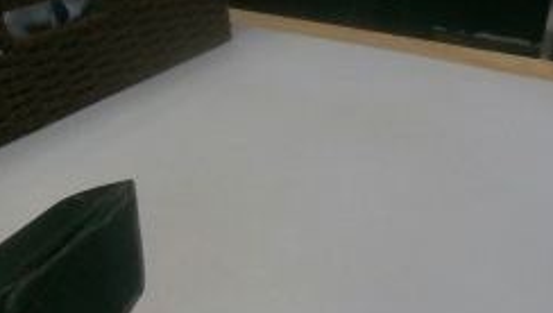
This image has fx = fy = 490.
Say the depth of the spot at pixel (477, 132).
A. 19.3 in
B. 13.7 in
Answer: B
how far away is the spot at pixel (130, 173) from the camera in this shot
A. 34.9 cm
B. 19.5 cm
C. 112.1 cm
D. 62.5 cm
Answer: A
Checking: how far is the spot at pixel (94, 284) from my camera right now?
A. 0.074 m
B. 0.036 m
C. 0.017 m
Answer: A
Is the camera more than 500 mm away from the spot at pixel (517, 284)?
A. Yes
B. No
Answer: B
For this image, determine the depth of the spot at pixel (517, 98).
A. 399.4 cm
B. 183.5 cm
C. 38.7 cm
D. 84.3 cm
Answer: C
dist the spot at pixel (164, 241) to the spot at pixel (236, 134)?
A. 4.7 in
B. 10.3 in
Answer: A
